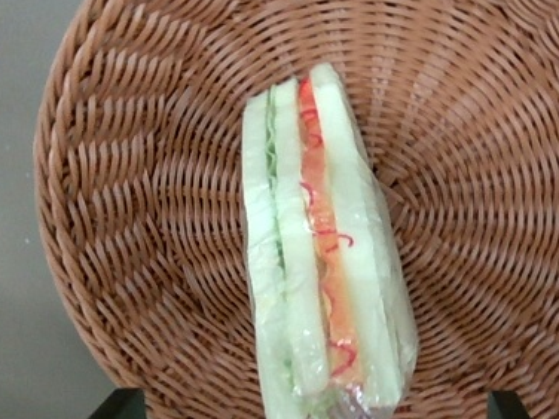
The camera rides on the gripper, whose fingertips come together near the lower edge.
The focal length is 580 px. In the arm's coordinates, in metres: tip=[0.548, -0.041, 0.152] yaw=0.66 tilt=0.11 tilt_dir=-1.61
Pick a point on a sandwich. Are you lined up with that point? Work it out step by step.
Sandwich: pixel (321, 266)
Where the gripper would land: (334, 343)
Offset right in the image ~ -0.005 m
Offset up in the image ~ 0.021 m
Image right, in the arm's axes = (cos(yaw), sin(yaw)) = (cos(0.66), sin(0.66)) = (0.790, 0.613)
Image up, in the arm's axes = (-sin(yaw), cos(yaw)) = (-0.613, 0.790)
Move = offset right * image right + offset up * image up = -0.005 * (0.790, 0.613) + 0.021 * (-0.613, 0.790) = (-0.017, 0.014) m
Target = tip + move = (0.548, -0.041) + (-0.017, 0.014) = (0.531, -0.027) m
Length of the move = sqrt((-0.017)**2 + 0.014**2) = 0.022 m
Lined up (within 0.02 m)? 0.022 >= 0.02, so no
